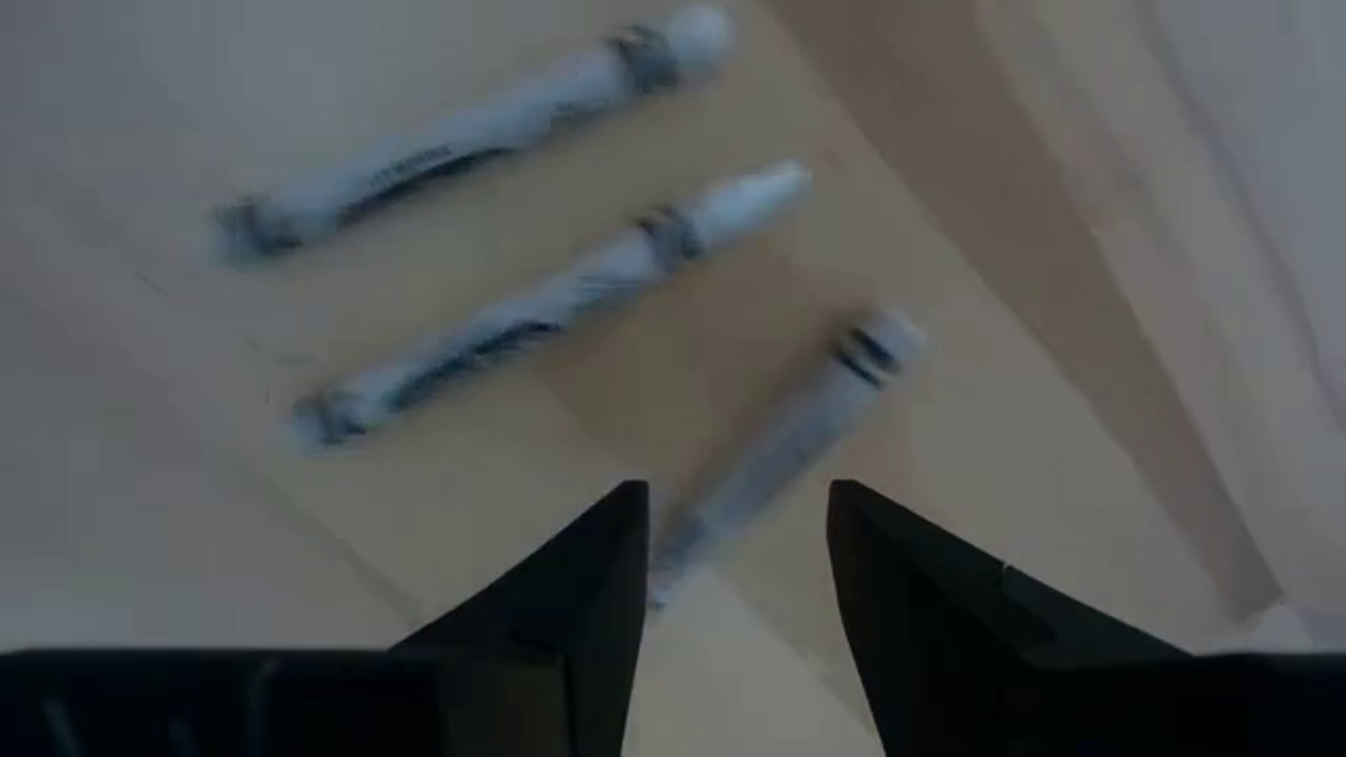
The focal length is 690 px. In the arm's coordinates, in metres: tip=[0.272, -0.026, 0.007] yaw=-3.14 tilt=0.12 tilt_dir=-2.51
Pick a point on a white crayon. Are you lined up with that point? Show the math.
White crayon: at (880, 345)
Going straight down, the gripper lands at: (732, 462)
Error right in the image ≈ 0.025 m
Error up in the image ≈ 0.021 m
Image right, in the arm's axes = (cos(yaw), sin(yaw)) = (cos(-3.14), sin(-3.14)) = (-1.000, -0.002)
Image up, in the arm's axes = (-sin(yaw), cos(yaw)) = (0.002, -1.000)
Move = error right * image right + error up * image up = 0.025 * (-1.000, -0.002) + 0.021 * (0.002, -1.000) = (-0.025, -0.021) m
New position = tip + move = (0.272, -0.026) + (-0.025, -0.021) = (0.247, -0.047) m
Length of the move = sqrt((-0.025)^2 + (-0.021)^2) = 0.033 m
Lined up (within 0.02 m)? 0.033 >= 0.02, so no
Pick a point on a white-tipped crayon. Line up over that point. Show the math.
White-tipped crayon: at (680, 232)
Going straight down, the gripper lands at: (732, 462)
Error right in the image ≈ -0.010 m
Error up in the image ≈ 0.041 m
Image right, in the arm's axes = (cos(yaw), sin(yaw)) = (cos(-3.14), sin(-3.14)) = (-1.000, -0.002)
Image up, in the arm's axes = (-sin(yaw), cos(yaw)) = (0.002, -1.000)
Move = error right * image right + error up * image up = -0.010 * (-1.000, -0.002) + 0.041 * (0.002, -1.000) = (0.010, -0.041) m
New position = tip + move = (0.272, -0.026) + (0.010, -0.041) = (0.282, -0.067) m
Length of the move = sqrt(0.010^2 + (-0.041)^2) = 0.042 m
Lined up already (within 0.02 m)? 0.042 >= 0.02, so no
